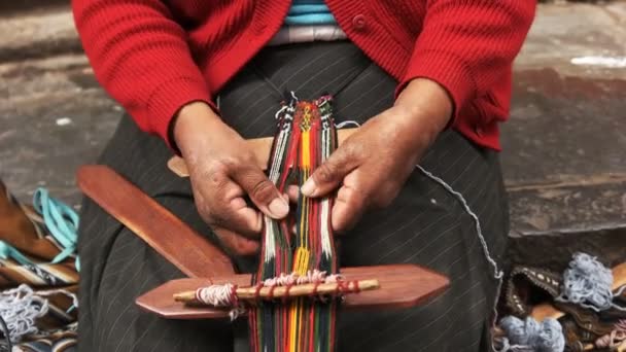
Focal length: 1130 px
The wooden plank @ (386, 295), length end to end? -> ~28 centimetres
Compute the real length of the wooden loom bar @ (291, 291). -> ~18 centimetres
